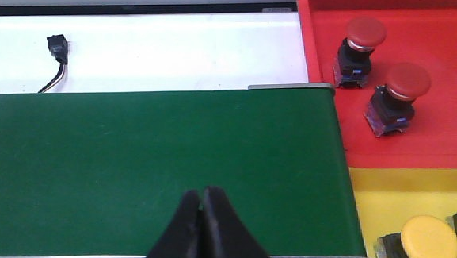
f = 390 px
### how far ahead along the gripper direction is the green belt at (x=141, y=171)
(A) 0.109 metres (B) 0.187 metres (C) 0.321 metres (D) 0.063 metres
(B)

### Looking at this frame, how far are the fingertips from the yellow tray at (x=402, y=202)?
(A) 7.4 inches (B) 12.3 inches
(B)

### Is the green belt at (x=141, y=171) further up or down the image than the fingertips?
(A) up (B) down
(A)

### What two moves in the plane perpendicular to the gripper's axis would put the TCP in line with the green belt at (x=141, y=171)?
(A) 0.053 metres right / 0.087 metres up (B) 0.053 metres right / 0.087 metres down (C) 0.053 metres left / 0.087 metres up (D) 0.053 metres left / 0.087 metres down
(D)

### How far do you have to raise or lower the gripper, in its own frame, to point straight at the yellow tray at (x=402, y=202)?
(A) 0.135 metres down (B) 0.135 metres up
(A)

